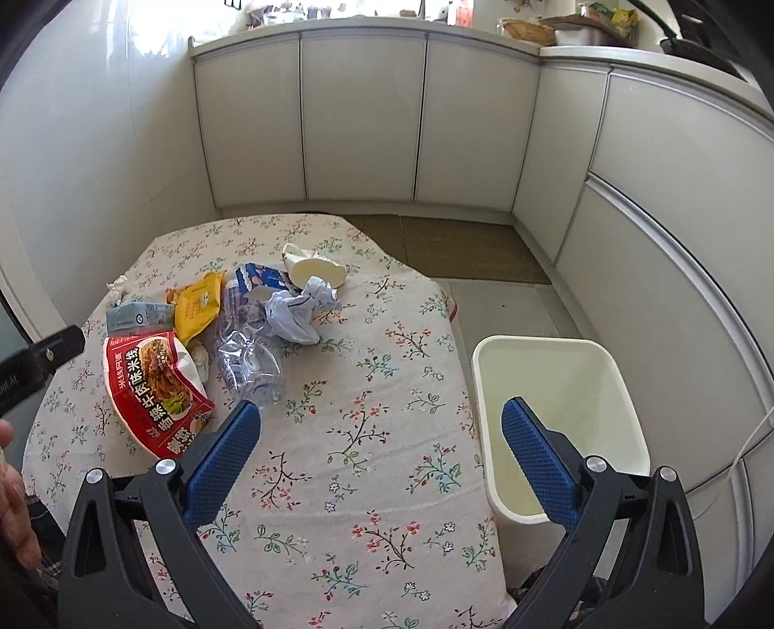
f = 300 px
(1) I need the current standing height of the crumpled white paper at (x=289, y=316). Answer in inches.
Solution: 2.8 inches
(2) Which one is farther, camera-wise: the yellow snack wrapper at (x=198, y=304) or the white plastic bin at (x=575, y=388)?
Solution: the white plastic bin
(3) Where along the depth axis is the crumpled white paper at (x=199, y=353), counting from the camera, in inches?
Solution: 11.1 inches
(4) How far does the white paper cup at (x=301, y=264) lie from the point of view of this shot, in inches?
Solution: 13.6 inches
